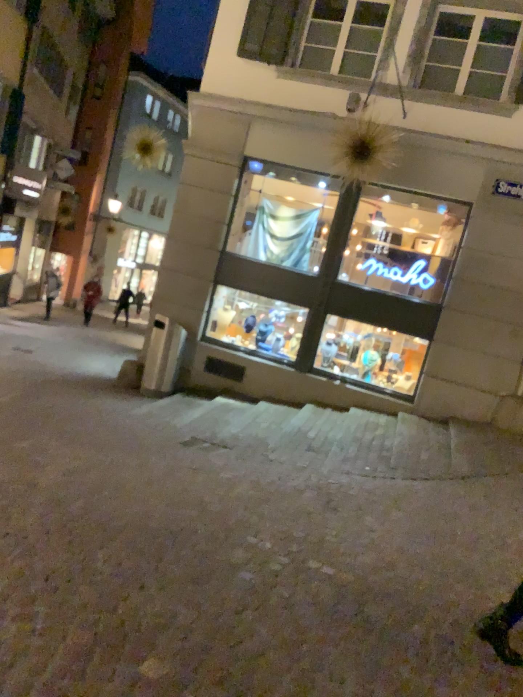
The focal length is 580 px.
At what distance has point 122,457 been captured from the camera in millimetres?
4773

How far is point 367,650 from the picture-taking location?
247 cm

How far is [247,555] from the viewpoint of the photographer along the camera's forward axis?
3.25 metres

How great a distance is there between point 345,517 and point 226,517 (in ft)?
3.02

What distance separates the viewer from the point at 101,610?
243cm

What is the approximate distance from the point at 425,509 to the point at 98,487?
251 cm

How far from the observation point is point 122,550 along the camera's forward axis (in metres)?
3.06

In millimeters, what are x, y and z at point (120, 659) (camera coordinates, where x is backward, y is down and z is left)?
(-2139, 1163, 515)

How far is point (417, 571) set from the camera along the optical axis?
3.39 m

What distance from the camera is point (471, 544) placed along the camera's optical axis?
3980mm

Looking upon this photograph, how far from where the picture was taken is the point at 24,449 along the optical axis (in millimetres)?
4449

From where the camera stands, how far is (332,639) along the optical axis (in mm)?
2502

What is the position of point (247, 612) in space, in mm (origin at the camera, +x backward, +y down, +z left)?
(-2607, 1212, 57)

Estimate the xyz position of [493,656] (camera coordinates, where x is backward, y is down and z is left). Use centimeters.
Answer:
(-255, 138, -101)

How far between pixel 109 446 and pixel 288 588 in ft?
8.35
